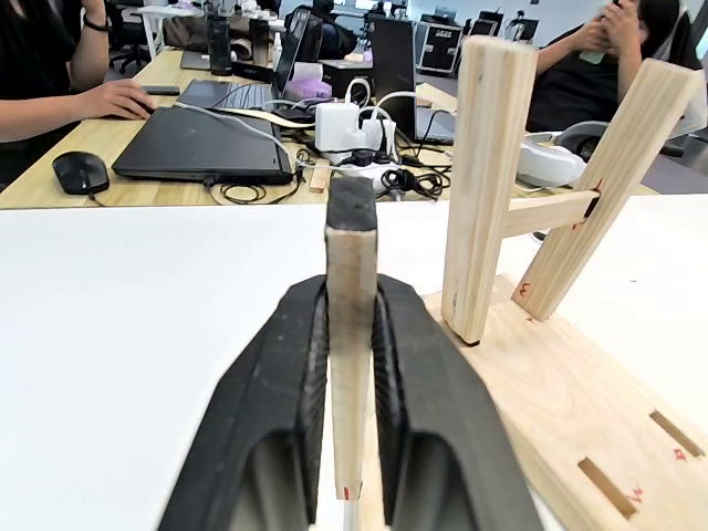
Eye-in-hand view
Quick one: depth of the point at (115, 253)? around 38.0 centimetres
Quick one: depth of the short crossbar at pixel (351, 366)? around 9.6 centimetres
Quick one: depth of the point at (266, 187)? around 55.4 centimetres
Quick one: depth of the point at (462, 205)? around 21.5 centimetres
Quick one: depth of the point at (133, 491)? around 20.7 centimetres
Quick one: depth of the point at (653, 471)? around 21.7 centimetres
